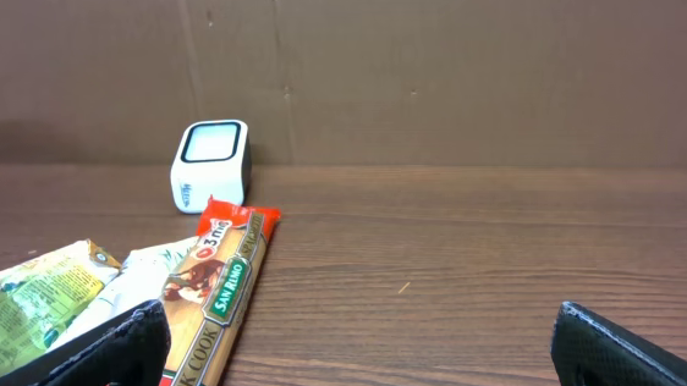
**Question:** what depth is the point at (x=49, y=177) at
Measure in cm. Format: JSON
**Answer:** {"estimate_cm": 66.8}

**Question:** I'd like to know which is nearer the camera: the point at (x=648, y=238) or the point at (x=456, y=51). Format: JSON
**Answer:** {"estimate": "point at (x=648, y=238)"}

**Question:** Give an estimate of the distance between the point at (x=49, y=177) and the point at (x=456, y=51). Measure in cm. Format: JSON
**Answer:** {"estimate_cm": 68.0}

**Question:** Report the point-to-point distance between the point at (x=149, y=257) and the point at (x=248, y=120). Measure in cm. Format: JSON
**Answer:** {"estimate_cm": 29.6}

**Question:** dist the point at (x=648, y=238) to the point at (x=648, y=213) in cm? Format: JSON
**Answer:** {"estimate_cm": 6.5}

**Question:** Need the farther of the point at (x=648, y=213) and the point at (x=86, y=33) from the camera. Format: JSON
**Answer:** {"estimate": "point at (x=86, y=33)"}

